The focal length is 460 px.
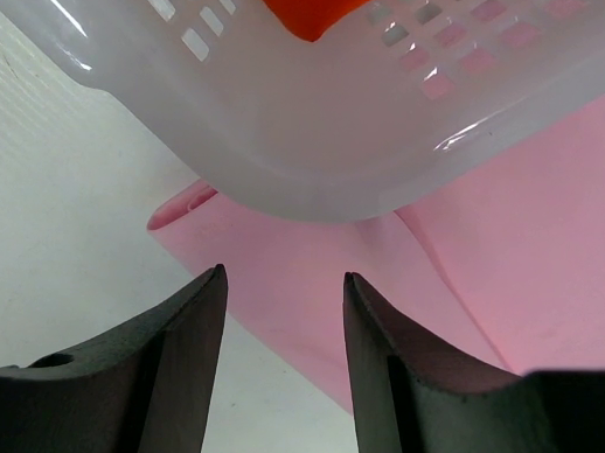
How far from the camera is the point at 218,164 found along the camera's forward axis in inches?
3.93

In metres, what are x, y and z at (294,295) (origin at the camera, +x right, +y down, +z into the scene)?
(-0.005, 0.041, 0.270)

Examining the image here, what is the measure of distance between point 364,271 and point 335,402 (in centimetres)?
12.8

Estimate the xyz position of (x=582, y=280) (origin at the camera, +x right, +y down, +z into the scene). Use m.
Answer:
(0.176, 0.034, 0.286)

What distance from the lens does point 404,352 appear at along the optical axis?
8.2cm

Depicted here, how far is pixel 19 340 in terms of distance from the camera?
0.893 feet

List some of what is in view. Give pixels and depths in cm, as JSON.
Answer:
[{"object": "white basket", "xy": [315, 153], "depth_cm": 10.9}]

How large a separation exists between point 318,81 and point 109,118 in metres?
0.117

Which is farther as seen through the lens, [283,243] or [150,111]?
[283,243]

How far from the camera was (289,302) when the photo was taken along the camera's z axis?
27.3cm

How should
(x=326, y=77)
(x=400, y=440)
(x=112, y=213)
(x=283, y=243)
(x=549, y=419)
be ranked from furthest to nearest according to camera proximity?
(x=283, y=243)
(x=112, y=213)
(x=326, y=77)
(x=400, y=440)
(x=549, y=419)

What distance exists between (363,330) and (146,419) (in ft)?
0.164

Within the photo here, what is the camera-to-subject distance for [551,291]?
28.9 centimetres

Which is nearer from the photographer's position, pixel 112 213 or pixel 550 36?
pixel 550 36

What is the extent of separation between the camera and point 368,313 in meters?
0.105

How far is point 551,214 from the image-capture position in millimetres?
252

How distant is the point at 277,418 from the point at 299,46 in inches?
11.48

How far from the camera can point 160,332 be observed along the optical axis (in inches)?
3.58
